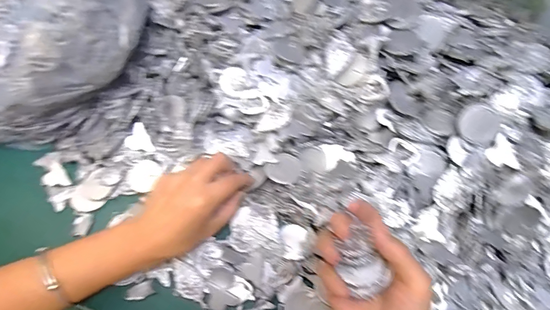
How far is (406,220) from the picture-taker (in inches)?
14.36

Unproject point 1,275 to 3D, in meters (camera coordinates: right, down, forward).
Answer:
(-0.232, 0.103, 0.304)

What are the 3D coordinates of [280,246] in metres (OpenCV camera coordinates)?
(0.006, 0.096, 0.376)

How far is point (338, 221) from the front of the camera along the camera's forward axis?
0.979ft

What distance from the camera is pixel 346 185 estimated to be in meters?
0.374

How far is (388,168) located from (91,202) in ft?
1.091

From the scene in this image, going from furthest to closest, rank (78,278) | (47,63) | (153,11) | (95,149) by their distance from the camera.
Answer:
(153,11) > (95,149) > (47,63) > (78,278)

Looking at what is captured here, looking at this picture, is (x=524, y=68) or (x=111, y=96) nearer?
(x=524, y=68)

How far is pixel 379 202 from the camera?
0.363 meters

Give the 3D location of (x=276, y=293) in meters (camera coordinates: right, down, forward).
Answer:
(0.001, 0.142, 0.367)

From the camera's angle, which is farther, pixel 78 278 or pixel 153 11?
pixel 153 11

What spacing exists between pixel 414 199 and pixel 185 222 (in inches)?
9.22

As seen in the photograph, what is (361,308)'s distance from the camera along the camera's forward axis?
0.291 m

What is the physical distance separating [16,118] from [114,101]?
103 millimetres

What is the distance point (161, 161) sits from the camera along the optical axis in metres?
0.410

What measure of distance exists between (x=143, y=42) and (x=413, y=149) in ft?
1.213

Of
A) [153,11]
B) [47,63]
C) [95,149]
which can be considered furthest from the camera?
[153,11]

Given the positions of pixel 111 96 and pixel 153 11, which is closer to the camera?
pixel 111 96

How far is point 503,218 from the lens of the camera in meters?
0.389

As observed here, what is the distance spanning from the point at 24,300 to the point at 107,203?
129 mm

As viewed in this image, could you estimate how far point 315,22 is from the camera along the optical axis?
0.397m

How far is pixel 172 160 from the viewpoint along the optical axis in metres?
0.415

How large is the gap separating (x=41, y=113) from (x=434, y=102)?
1.469 ft
